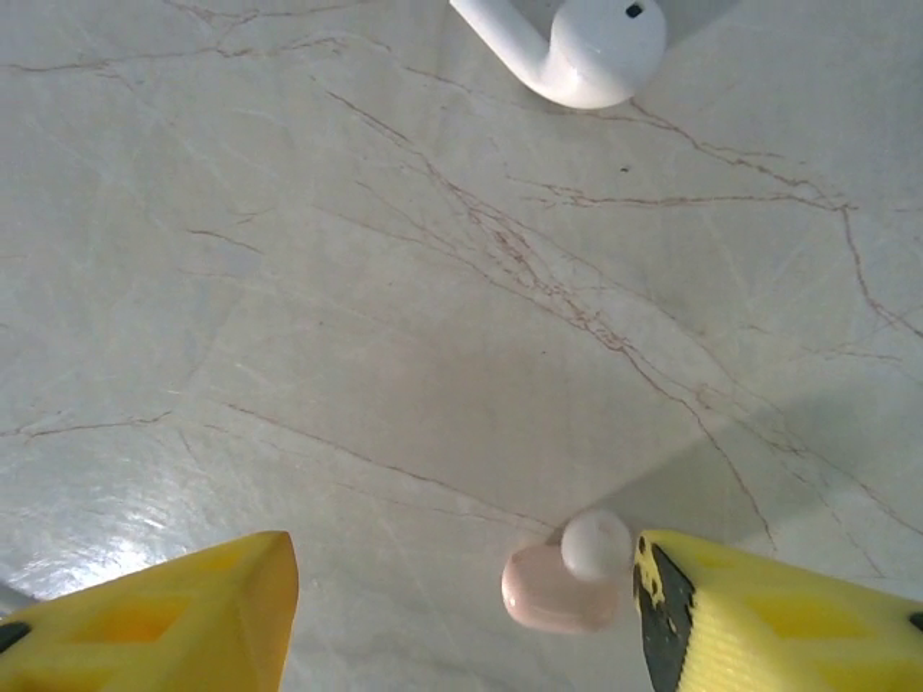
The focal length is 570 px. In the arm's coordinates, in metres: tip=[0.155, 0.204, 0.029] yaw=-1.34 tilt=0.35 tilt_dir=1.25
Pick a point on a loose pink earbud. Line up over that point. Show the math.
Loose pink earbud: pixel (560, 584)
Going straight down, the gripper lands at: (496, 494)
Error right in the image ≈ 0.014 m
Error up in the image ≈ -0.016 m
Image right, in the arm's axes = (cos(yaw), sin(yaw)) = (cos(-1.34), sin(-1.34)) = (0.229, -0.973)
Image up, in the arm's axes = (-sin(yaw), cos(yaw)) = (0.973, 0.229)
Move = error right * image right + error up * image up = 0.014 * (0.229, -0.973) + (-0.016) * (0.973, 0.229) = (-0.012, -0.017) m
New position = tip + move = (0.155, 0.204) + (-0.012, -0.017) = (0.143, 0.187) m
Distance to move = sqrt((-0.012)^2 + (-0.017)^2) = 0.021 m
Lined up already (within 0.02 m)? 0.021 >= 0.02, so no
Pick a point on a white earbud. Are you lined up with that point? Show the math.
White earbud: pixel (577, 43)
Going straight down, the gripper lands at: (496, 494)
Error right in the image ≈ 0.014 m
Error up in the image ≈ 0.078 m
Image right, in the arm's axes = (cos(yaw), sin(yaw)) = (cos(-1.34), sin(-1.34)) = (0.229, -0.973)
Image up, in the arm's axes = (-sin(yaw), cos(yaw)) = (0.973, 0.229)
Move = error right * image right + error up * image up = 0.014 * (0.229, -0.973) + 0.078 * (0.973, 0.229) = (0.079, 0.004) m
New position = tip + move = (0.155, 0.204) + (0.079, 0.004) = (0.234, 0.208) m
Distance to move = sqrt(0.079^2 + 0.004^2) = 0.079 m
Lined up (within 0.02 m)? 0.079 >= 0.02, so no
